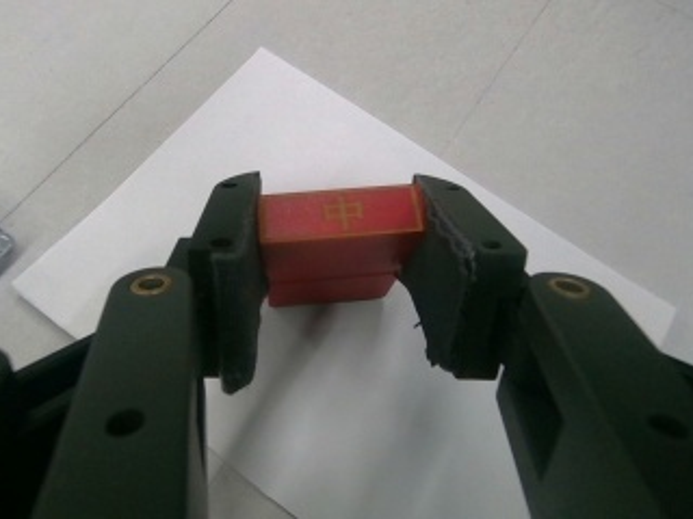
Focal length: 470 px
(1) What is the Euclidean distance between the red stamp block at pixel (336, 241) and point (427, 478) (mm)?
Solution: 65 millimetres
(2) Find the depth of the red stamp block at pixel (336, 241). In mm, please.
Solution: 98 millimetres
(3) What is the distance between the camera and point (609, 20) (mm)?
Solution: 180 millimetres
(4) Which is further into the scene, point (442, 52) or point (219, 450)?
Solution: point (442, 52)
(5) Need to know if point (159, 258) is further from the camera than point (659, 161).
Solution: nope
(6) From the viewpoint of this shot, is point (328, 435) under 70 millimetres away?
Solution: nope
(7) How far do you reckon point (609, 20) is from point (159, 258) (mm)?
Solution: 179 millimetres
